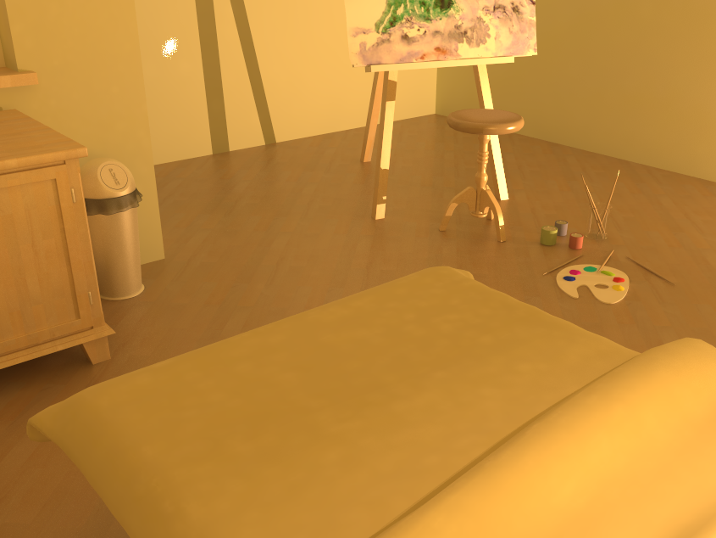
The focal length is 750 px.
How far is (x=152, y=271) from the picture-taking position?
3.19 metres

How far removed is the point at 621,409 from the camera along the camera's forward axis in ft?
4.61

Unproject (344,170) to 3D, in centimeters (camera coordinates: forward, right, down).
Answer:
(455, -8, -59)

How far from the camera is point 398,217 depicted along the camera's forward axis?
3791 mm

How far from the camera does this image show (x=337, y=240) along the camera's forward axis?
11.5ft

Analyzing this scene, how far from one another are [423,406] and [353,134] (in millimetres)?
4066

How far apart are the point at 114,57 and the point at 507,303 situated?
186cm

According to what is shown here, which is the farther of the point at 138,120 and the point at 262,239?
the point at 262,239

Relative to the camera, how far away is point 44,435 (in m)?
1.64

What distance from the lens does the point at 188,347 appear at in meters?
2.59

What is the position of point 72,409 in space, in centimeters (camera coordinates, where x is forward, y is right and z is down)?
(155, -58, 29)

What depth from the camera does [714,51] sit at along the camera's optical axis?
4.17 m

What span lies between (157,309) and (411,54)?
1.72 metres

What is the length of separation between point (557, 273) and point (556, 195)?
42.9 inches

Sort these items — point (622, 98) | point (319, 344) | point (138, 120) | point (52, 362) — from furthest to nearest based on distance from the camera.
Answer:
point (622, 98), point (138, 120), point (52, 362), point (319, 344)

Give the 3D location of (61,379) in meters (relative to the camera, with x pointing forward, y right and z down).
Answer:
(2.41, -0.94, 0.35)

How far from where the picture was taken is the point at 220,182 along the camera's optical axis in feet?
14.2

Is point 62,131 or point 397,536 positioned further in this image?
point 62,131

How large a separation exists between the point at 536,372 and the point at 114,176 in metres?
1.81

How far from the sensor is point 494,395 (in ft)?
5.07

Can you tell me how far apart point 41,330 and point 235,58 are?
9.44 ft

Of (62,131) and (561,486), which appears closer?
(561,486)

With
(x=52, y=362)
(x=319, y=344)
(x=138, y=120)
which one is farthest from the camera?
(x=138, y=120)
